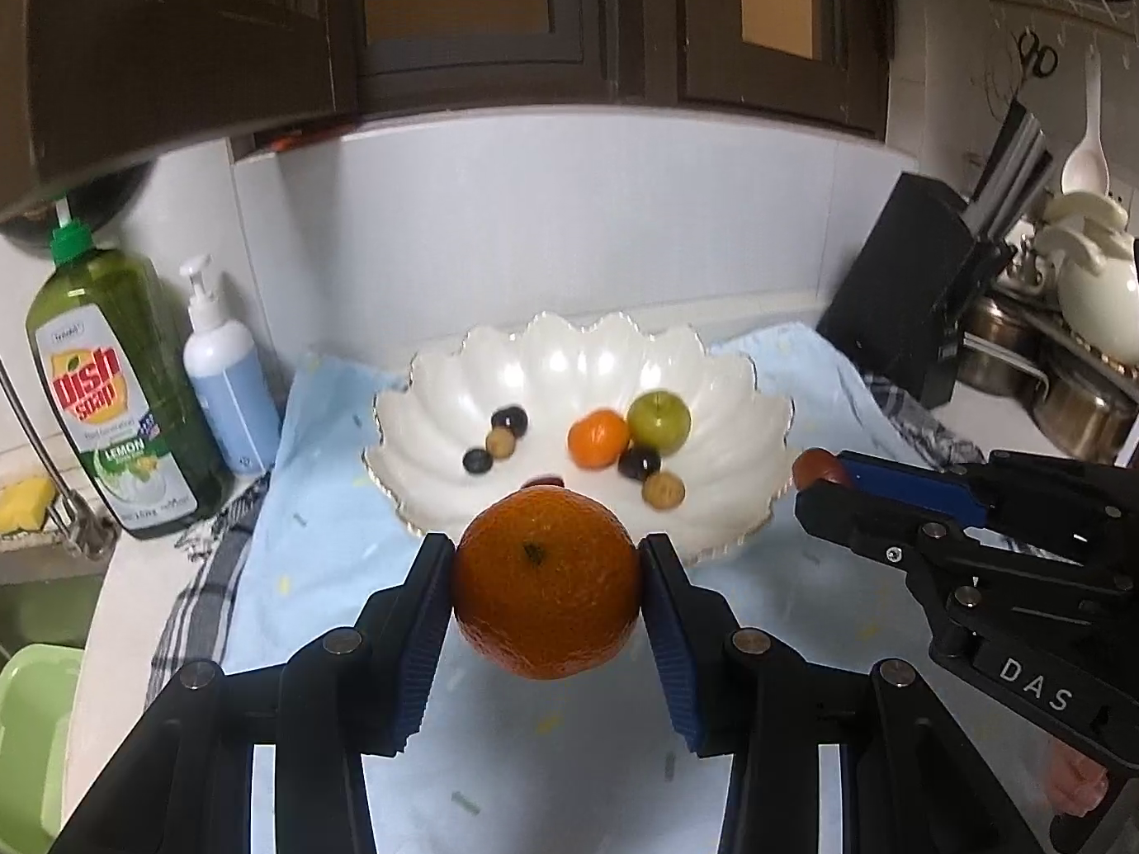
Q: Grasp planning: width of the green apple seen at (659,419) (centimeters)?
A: The green apple seen at (659,419): about 4.7 cm.
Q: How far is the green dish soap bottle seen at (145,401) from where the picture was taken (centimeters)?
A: I'd say 26.8 cm.
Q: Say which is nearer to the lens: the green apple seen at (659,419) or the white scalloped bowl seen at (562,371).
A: Closer: the green apple
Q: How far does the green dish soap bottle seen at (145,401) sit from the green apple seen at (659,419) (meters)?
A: It comes to 0.363 m.
